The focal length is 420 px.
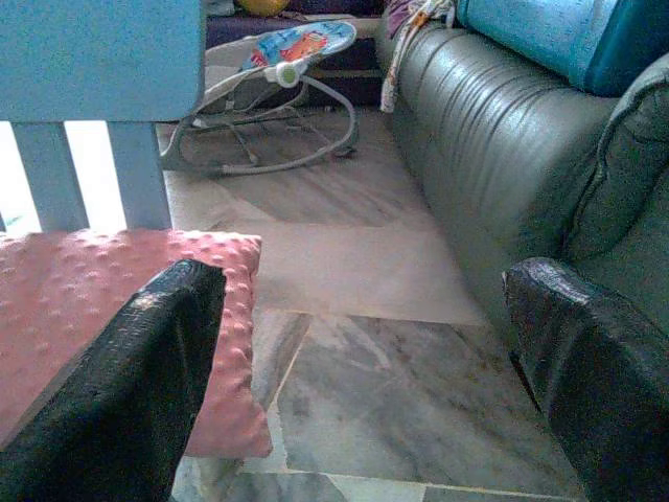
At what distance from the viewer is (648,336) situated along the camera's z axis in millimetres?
65

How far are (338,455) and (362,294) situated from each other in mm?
348

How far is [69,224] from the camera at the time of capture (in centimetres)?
47.3

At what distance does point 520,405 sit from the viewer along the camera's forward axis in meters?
0.729

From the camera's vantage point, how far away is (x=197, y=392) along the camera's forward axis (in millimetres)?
87

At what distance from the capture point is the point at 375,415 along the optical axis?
711mm

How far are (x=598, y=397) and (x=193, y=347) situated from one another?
72 mm

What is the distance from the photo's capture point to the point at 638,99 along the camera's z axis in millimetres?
395

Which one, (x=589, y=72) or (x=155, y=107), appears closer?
(x=155, y=107)

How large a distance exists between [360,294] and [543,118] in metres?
0.510

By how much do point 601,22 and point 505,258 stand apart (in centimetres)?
32.7

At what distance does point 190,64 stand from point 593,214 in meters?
0.465

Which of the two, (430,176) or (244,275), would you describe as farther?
(430,176)

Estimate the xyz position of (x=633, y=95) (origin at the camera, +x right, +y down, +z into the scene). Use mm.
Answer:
(285, -143, 398)

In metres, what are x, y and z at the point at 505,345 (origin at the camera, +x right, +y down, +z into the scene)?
(0.331, 0.189, 0.809)

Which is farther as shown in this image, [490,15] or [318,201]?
[318,201]

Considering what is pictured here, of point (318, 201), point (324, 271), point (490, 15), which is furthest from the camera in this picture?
point (318, 201)

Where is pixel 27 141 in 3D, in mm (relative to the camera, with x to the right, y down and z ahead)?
(-316, -109, 440)

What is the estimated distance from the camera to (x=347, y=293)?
36.26 inches

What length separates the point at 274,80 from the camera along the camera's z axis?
1200 mm

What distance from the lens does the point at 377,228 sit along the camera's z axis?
1.108m

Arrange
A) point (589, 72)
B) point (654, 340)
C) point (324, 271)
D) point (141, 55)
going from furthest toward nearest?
point (324, 271) → point (589, 72) → point (141, 55) → point (654, 340)

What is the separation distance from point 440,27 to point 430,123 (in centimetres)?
28.5
